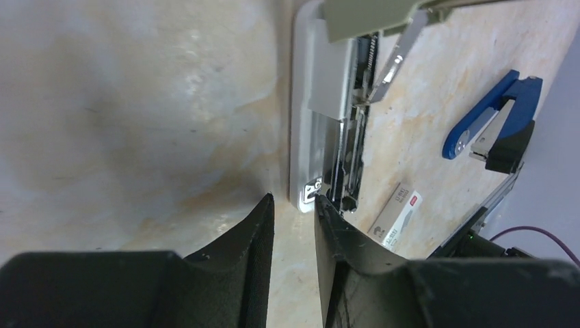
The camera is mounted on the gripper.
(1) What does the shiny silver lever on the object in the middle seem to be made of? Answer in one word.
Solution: Metal
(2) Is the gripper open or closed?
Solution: Partly open
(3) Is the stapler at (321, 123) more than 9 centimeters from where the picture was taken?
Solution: Yes
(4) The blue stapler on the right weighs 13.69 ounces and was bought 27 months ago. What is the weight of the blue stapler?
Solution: 13.69 ounces
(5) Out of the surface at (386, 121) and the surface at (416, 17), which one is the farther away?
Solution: The surface at (386, 121) is further away.
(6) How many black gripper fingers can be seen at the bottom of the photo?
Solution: Two
